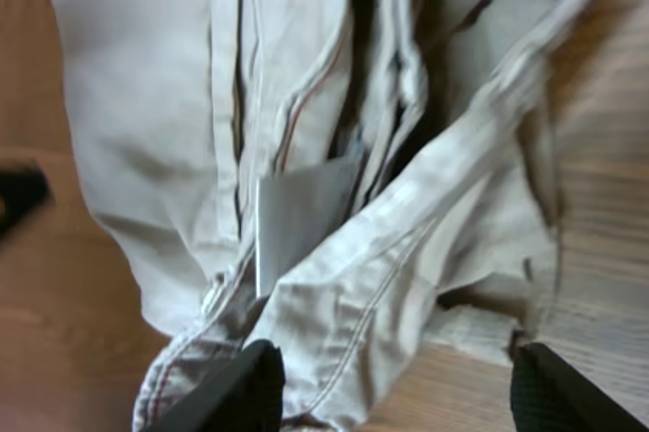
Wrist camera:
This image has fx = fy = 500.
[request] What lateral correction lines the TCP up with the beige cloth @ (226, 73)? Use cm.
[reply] 7.8cm to the left
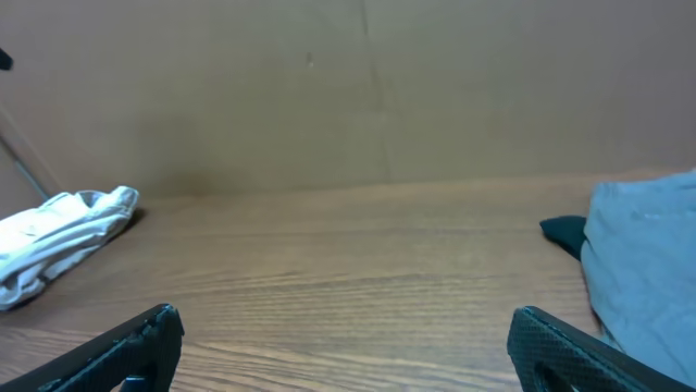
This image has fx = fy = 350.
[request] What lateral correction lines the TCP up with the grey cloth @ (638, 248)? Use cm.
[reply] 28.1cm to the right
